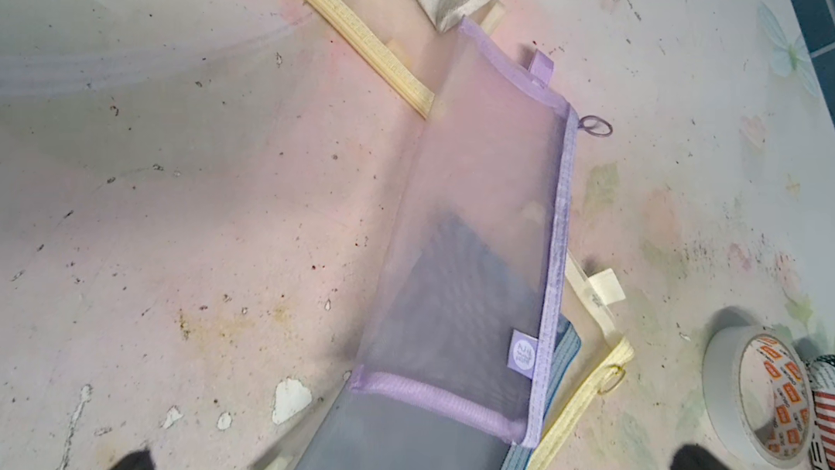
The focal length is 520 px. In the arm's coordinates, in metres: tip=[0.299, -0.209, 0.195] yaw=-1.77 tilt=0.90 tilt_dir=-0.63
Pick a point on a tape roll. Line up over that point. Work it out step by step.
Tape roll: at (742, 357)
Where the gripper would land: (236, 389)
Error right in the image ≈ 0.387 m
Error up in the image ≈ 0.008 m
Image right, in the arm's axes = (cos(yaw), sin(yaw)) = (cos(-1.77), sin(-1.77)) = (-0.198, -0.980)
Image up, in the arm's axes = (-sin(yaw), cos(yaw)) = (0.980, -0.198)
Move = error right * image right + error up * image up = 0.387 * (-0.198, -0.980) + 0.008 * (0.980, -0.198) = (-0.069, -0.381) m
New position = tip + move = (0.299, -0.209) + (-0.069, -0.381) = (0.230, -0.590) m
Length of the move = sqrt((-0.069)^2 + (-0.381)^2) = 0.387 m
Lined up to begin with (within 0.02 m)? 0.387 >= 0.02, so no
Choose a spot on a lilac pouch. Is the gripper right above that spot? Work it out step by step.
Lilac pouch: at (463, 322)
Where the gripper would land: (236, 389)
Error right in the image ≈ 0.128 m
Error up in the image ≈ 0.030 m
Image right, in the arm's axes = (cos(yaw), sin(yaw)) = (cos(-1.77), sin(-1.77)) = (-0.198, -0.980)
Image up, in the arm's axes = (-sin(yaw), cos(yaw)) = (0.980, -0.198)
Move = error right * image right + error up * image up = 0.128 * (-0.198, -0.980) + 0.030 * (0.980, -0.198) = (0.004, -0.131) m
New position = tip + move = (0.299, -0.209) + (0.004, -0.131) = (0.303, -0.340) m
Length of the move = sqrt(0.004^2 + (-0.131)^2) = 0.131 m
Lined up (within 0.02 m)? 0.131 >= 0.02, so no
